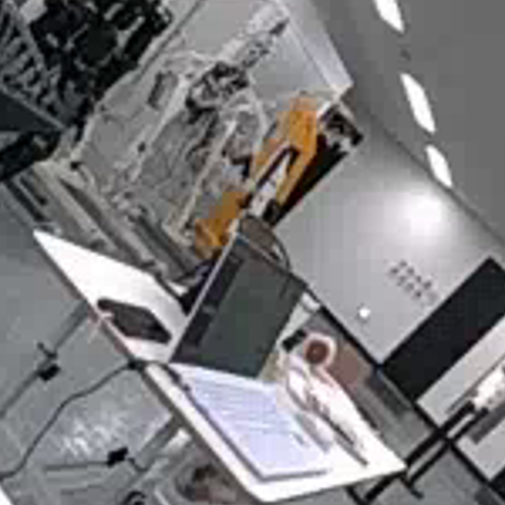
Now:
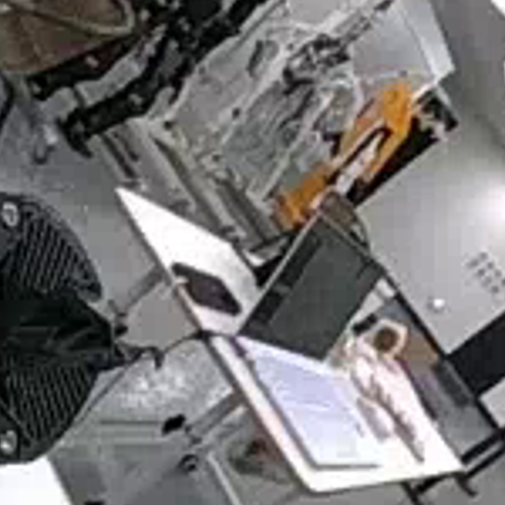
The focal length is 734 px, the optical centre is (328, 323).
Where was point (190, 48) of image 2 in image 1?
[88, 87]
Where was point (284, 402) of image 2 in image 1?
[224, 422]
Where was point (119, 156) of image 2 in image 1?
[27, 202]
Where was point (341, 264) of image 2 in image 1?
[264, 282]
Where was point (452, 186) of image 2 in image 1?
[365, 198]
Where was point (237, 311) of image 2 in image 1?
[167, 339]
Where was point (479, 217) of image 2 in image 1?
[394, 225]
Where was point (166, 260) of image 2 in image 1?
[90, 296]
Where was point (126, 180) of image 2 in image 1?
[37, 224]
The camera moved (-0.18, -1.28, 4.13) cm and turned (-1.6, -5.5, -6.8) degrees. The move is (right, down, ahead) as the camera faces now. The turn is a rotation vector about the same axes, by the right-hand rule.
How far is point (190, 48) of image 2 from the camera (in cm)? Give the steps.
Match in image 1: (88, 87)
Lens distortion: small
Corrected for the turn = (88, 87) rotated by (1.6, 5.5, 6.8) degrees = (192, 48)
Parallax in x = 192 − 190 = 2 px, too small to triangulate
Depth ≈ 329.2 cm
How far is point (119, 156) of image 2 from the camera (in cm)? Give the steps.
Match in image 1: (27, 202)
Lens distortion: small
Corrected for the turn = (27, 202) rotated by (1.6, 5.5, 6.8) degrees = (122, 155)
Parallax in x = 122 − 119 = 3 px, too small to triangulate
Depth ≈ 367.9 cm
